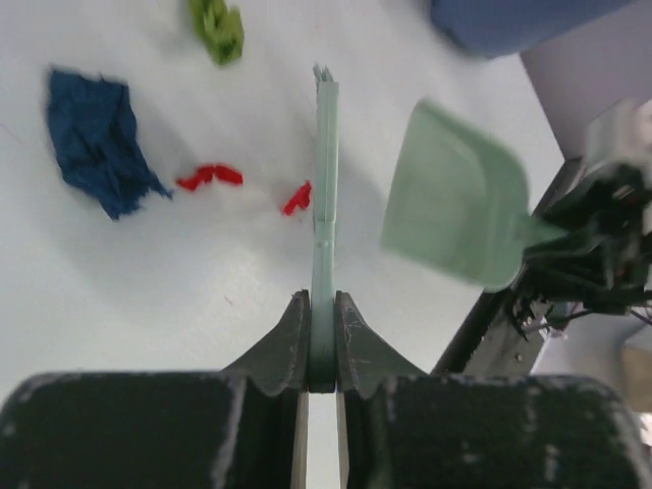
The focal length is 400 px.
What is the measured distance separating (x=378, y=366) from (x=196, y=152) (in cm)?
30.1

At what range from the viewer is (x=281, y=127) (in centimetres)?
38.4

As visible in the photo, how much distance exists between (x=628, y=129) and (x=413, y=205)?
14.2 cm

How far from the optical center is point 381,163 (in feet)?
1.495

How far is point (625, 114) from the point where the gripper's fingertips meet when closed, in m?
0.210

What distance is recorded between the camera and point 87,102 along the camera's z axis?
28.2cm

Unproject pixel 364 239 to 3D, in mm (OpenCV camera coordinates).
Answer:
(36, -11, 433)

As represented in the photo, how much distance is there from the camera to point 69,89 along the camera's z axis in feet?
0.915

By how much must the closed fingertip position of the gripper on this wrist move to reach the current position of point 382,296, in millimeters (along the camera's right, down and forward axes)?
(59, 35, 293)

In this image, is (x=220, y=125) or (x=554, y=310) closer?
(x=220, y=125)

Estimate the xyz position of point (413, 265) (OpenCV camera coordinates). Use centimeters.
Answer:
(9.8, 1.8, 47.4)

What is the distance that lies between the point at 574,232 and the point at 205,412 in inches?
13.48

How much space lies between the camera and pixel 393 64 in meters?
0.480

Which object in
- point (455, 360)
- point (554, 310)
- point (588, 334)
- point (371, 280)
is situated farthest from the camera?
point (588, 334)

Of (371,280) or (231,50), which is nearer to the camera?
(231,50)

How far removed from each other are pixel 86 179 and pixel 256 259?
14.6cm

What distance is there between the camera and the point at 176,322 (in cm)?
31.6

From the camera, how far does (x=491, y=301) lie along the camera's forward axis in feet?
1.827

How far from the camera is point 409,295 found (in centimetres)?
46.5

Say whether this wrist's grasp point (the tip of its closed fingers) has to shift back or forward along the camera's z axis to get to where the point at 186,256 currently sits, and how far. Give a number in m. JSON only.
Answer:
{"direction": "forward", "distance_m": 0.174}

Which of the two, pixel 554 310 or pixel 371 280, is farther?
pixel 554 310

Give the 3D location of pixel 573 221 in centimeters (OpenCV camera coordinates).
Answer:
(19.9, -2.4, 32.4)

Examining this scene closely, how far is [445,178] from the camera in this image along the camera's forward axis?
0.319 metres

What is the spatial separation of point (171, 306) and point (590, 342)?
72.8cm

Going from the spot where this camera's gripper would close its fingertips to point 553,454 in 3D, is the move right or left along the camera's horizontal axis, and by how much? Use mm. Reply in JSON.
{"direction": "right", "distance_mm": 19}

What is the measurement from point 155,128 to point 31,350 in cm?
18.4

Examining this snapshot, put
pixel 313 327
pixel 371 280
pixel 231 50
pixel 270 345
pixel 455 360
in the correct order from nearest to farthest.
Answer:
pixel 270 345 → pixel 313 327 → pixel 231 50 → pixel 371 280 → pixel 455 360
